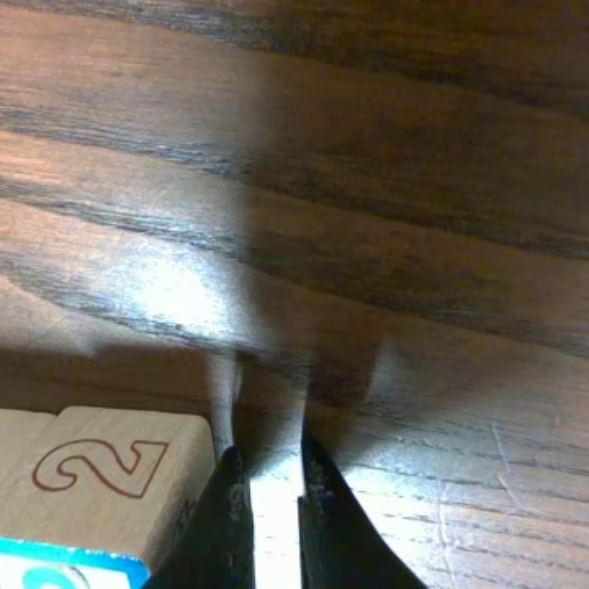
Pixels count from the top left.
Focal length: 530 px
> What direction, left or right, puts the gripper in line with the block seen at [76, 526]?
That's left.
